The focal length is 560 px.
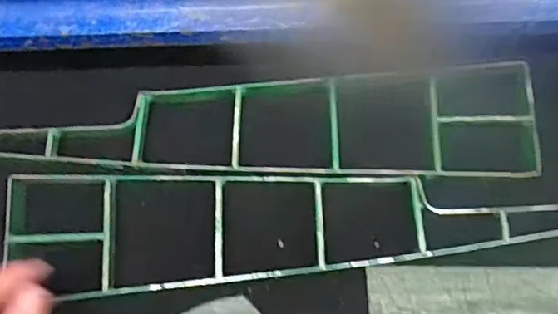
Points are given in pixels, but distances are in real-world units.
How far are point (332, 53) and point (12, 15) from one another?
338 mm

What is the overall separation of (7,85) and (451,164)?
1.414ft

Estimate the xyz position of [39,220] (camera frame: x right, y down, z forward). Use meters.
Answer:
(-0.214, 0.057, 0.504)

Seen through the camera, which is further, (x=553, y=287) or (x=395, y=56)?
(x=395, y=56)

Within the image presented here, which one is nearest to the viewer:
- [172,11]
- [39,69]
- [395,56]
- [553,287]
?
[172,11]

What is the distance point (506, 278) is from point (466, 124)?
143 millimetres

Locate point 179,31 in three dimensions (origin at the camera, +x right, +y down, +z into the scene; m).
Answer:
(-0.077, -0.096, 0.429)

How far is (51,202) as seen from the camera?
0.509 meters

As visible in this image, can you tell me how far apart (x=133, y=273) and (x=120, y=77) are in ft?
0.768

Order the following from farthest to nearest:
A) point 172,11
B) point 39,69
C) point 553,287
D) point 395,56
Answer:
point 395,56
point 39,69
point 553,287
point 172,11

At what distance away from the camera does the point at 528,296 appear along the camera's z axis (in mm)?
483

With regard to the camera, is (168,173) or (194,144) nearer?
(168,173)

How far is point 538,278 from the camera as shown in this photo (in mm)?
487

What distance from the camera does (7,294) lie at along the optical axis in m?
0.362

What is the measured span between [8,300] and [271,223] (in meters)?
0.228

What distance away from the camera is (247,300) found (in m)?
0.489

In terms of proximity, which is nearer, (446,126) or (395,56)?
(446,126)

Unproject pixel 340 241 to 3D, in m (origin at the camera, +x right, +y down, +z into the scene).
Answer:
(0.056, 0.077, 0.503)

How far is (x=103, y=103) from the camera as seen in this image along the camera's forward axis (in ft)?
2.003

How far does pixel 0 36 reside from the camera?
1.437 ft

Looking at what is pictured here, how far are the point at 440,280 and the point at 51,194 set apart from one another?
356 mm

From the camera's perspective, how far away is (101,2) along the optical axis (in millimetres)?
424

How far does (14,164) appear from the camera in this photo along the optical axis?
51.1 centimetres
